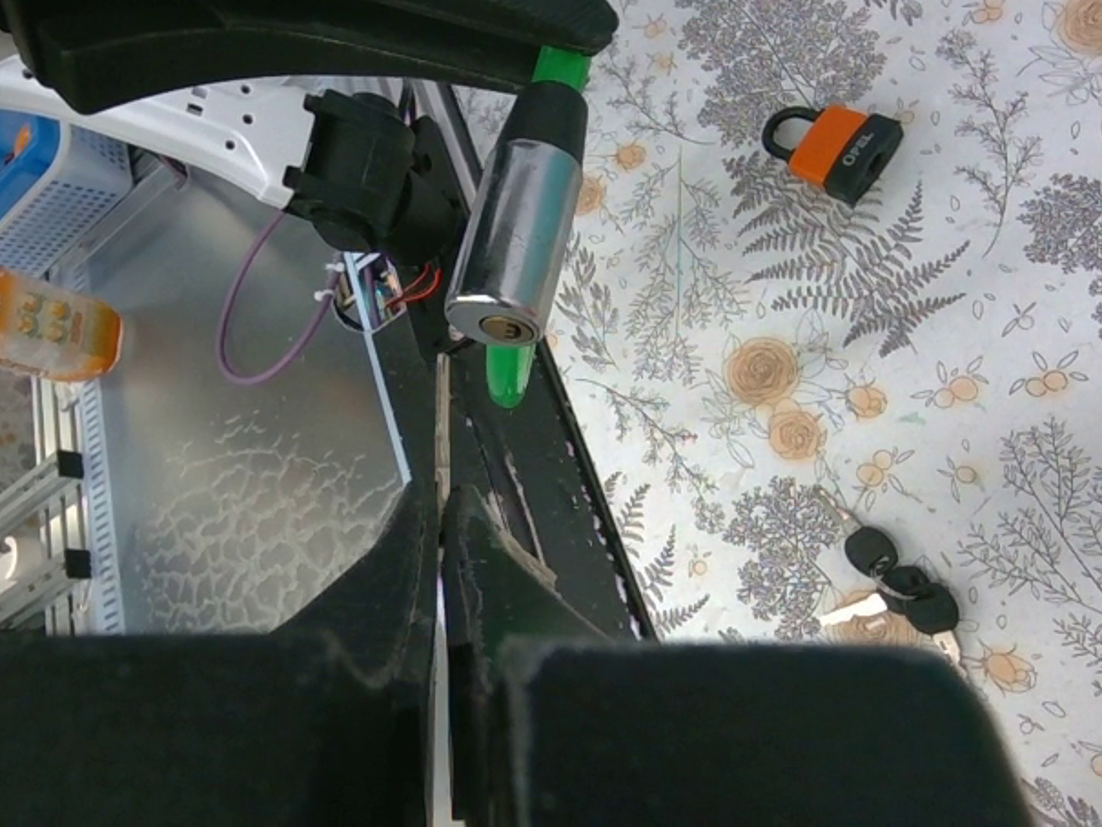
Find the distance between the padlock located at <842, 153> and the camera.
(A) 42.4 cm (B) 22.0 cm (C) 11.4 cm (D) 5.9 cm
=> A
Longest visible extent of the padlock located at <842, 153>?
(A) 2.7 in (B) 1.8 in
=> A
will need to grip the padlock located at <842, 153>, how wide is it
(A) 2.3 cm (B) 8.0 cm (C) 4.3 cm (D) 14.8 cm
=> C
